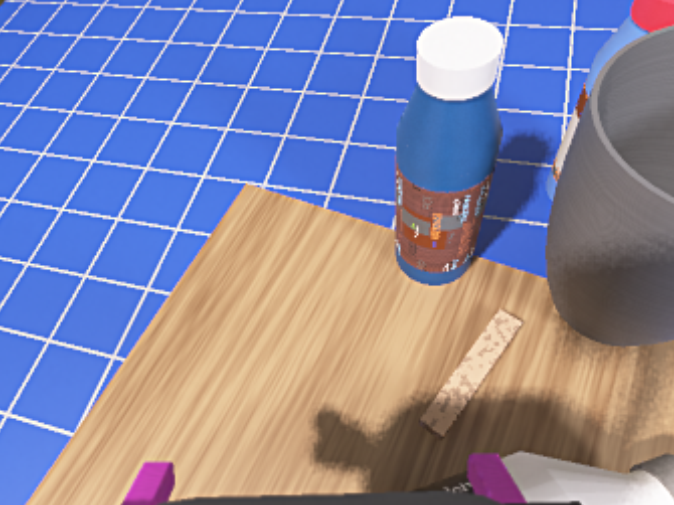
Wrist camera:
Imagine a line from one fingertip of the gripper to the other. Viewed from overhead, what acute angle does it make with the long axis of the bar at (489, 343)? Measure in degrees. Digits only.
49
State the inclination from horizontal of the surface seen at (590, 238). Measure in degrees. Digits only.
87
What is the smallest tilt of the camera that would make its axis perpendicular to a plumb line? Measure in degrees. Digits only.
56
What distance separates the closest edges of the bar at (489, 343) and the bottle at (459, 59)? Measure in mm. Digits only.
31
